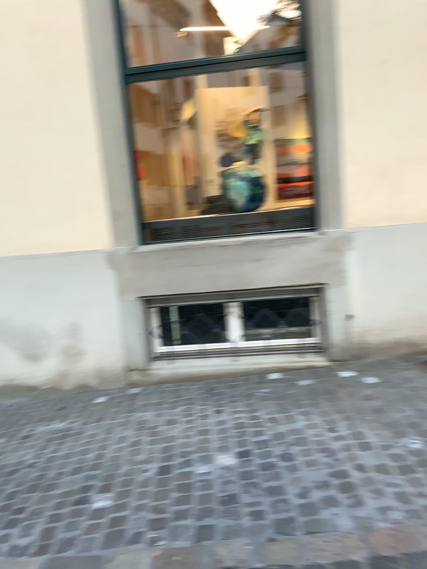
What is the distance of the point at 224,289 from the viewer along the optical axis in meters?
3.81

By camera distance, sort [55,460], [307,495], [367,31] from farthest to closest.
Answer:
[367,31], [55,460], [307,495]

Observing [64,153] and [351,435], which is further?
[64,153]

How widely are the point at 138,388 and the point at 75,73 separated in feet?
8.28

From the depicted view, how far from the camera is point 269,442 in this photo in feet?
8.87

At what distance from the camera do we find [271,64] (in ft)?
12.0

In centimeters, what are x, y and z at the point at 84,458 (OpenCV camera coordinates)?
(-77, 108, 283)

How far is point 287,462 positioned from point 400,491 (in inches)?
22.4

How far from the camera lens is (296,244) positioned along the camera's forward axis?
12.1 ft

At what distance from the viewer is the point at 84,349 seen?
393 centimetres

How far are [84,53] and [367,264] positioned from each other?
2698 mm

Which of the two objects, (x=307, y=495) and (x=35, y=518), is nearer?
(x=307, y=495)

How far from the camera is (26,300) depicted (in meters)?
3.91

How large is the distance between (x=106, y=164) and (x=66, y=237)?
0.67 metres

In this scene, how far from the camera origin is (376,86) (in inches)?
138

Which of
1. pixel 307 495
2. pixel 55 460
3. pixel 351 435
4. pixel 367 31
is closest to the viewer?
pixel 307 495

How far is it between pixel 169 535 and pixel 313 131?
2.84 meters

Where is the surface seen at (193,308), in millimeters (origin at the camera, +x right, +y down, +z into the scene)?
(-165, 266, 4094)

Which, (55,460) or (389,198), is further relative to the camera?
(389,198)

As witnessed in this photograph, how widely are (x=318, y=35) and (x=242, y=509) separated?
3160 mm

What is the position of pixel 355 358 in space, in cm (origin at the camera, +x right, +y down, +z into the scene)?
(114, 64, 377)

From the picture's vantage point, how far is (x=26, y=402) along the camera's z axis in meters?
3.90

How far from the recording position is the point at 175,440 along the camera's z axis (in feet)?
9.49
